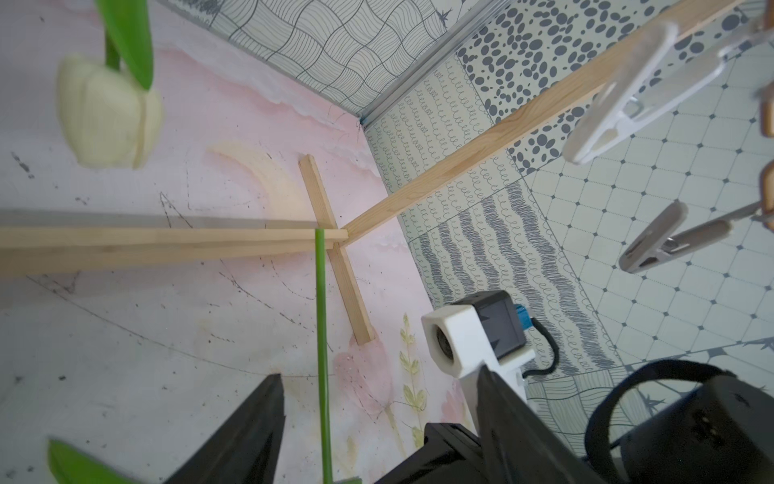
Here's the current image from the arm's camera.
the green leaf located at [73, 468] left-right relation to gripper - left
TCP approach distance the green leaf located at [73, 468] - 0.017 m
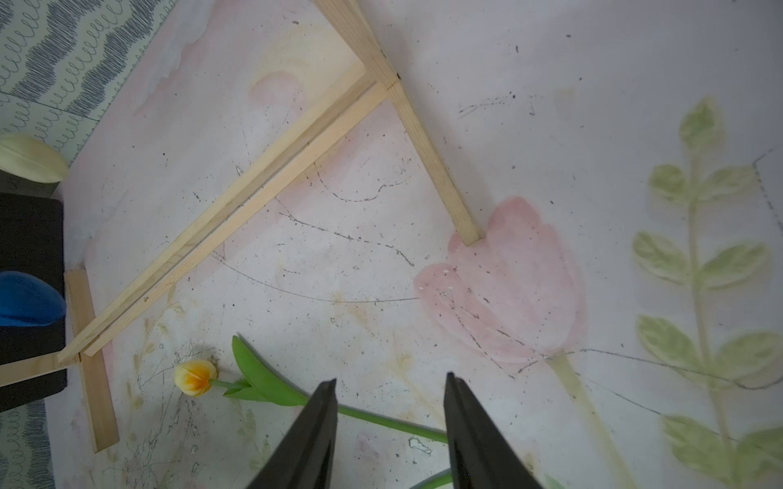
the green leaf located at [659, 257] left-right relation to gripper - right
TCP approach distance the green leaf located at [659, 257] - 0.073 m
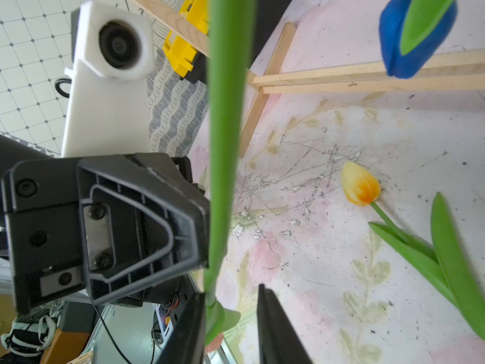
the green leaf located at [421, 262] left-right relation to gripper - right
TCP approach distance the green leaf located at [421, 262] - 0.083 m
